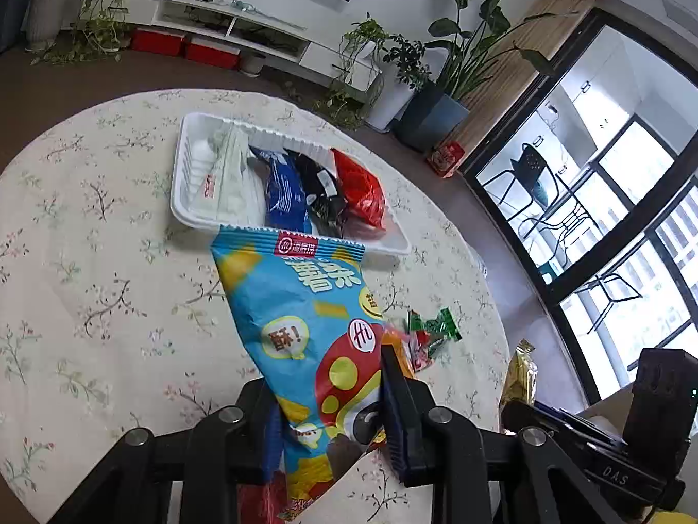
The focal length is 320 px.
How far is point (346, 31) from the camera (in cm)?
181.0
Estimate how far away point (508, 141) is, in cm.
248.9
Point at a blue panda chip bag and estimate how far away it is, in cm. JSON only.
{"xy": [308, 318], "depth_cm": 10.1}
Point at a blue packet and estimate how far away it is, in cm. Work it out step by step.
Position in the image: (286, 193)
Edge pixels: (266, 192), (301, 185)
Size in the image = √((301 - 266)² + (192 - 185)²) = 36 px
Actual size ≈ 4.3 cm
Distance = focal length × actual size / size in the image = 320 × 4.3 / 36 = 38.2 cm
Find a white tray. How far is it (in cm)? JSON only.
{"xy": [197, 126], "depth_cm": 37.2}
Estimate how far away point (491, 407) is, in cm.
37.1
